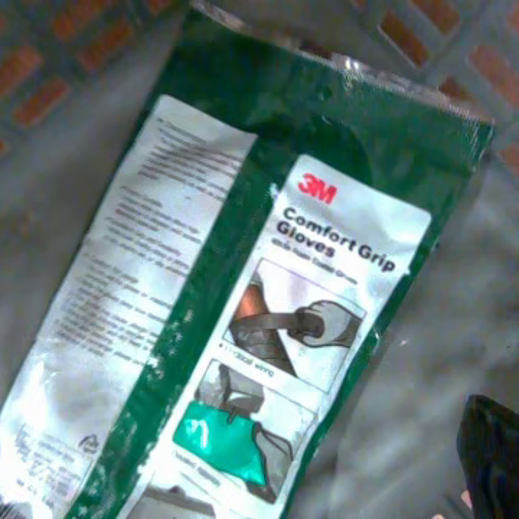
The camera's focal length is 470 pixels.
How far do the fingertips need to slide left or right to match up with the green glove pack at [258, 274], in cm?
1.3 right
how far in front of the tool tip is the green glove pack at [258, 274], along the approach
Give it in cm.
10.6
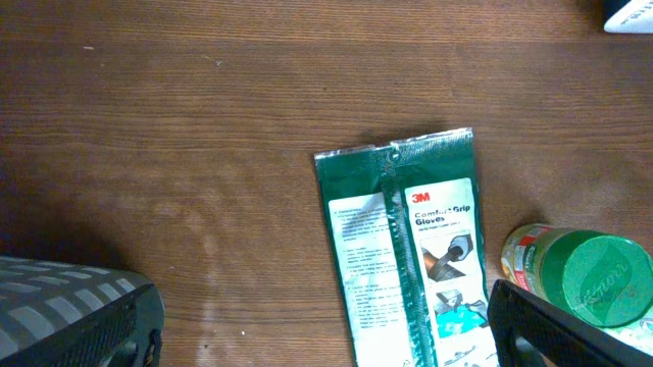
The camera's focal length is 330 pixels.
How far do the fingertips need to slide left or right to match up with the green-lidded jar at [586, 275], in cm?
18.0 right
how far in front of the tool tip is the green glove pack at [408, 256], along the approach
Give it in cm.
16.5
